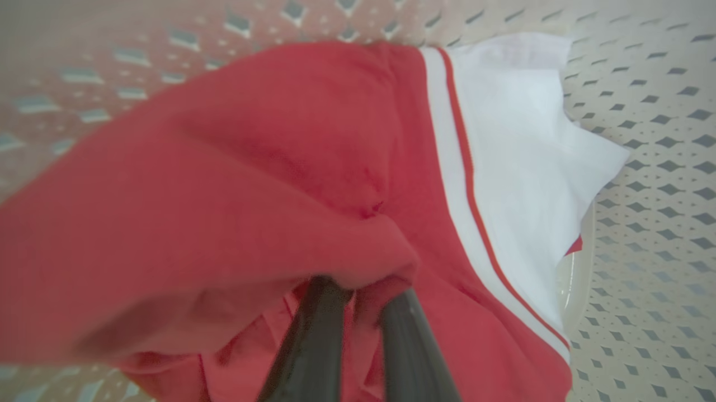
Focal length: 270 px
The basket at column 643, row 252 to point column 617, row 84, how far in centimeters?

Approx. 9.4 cm

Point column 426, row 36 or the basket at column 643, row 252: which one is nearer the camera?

Point column 426, row 36

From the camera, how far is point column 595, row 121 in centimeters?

Approx. 15.0 cm

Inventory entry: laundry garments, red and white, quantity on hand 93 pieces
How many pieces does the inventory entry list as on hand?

The entry lists 93 pieces on hand.

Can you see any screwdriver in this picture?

No, there is no screwdriver in view.

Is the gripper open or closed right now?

The gripper looks nearly closed, with its jaws pinching a fold of red cloth.

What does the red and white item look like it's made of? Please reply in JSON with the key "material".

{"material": "fabric"}

